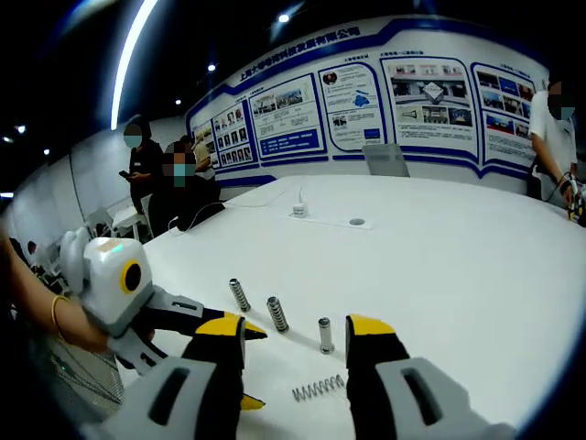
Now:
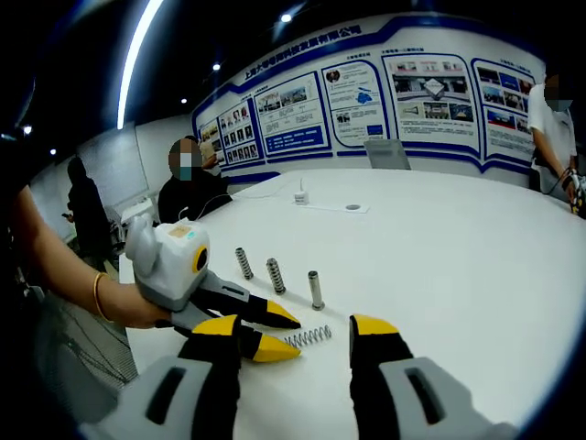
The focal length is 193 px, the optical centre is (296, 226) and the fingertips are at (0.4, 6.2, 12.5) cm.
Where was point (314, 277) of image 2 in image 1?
[326, 326]
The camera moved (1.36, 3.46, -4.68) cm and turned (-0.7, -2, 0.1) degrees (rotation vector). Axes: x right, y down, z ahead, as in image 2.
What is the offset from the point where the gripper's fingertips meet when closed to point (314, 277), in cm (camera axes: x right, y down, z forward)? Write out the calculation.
Match in image 1: (326, 326)
Lens distortion: too large to triangulate
Depth by eye ~ 21.2 cm
Right of the camera = (x - centre x) * depth / focal length = (314 - 296) * 21.2 / 193 = 2.0 cm
Down from the camera = (y - centre y) * depth / focal length = (277 - 226) * 21.2 / 193 = 5.6 cm
From the fingertips = (right, down, depth) - fingertips = (2.0, 5.6, 21.2) - (0.4, 6.2, 12.5) = (1.6, -0.6, 8.7) cm
Would closing now pinch that exact spot? no
